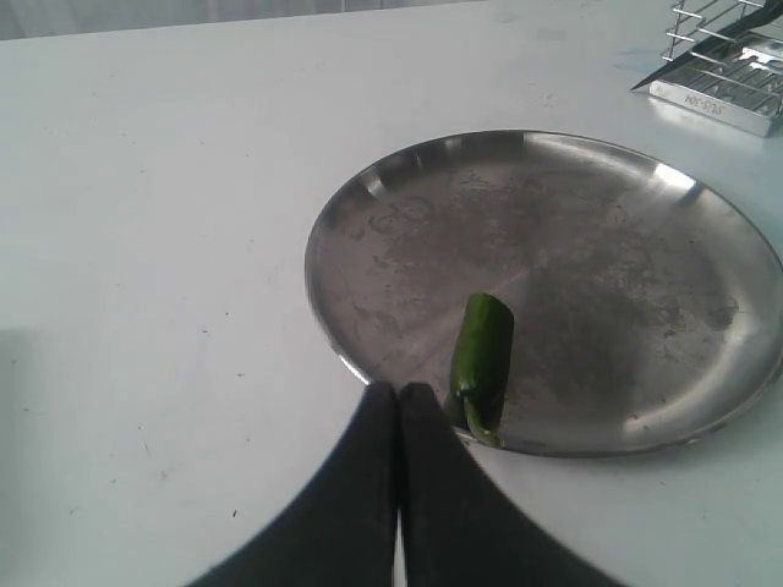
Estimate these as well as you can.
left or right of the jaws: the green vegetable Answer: right
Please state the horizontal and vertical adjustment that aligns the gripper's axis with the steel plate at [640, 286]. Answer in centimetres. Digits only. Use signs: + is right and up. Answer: 13.3, -5.3
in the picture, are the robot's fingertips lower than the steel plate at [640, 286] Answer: yes
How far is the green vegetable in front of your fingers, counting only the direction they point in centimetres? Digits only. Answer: 13.7
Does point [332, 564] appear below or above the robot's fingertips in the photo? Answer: below
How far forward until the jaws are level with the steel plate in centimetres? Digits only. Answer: 20.1
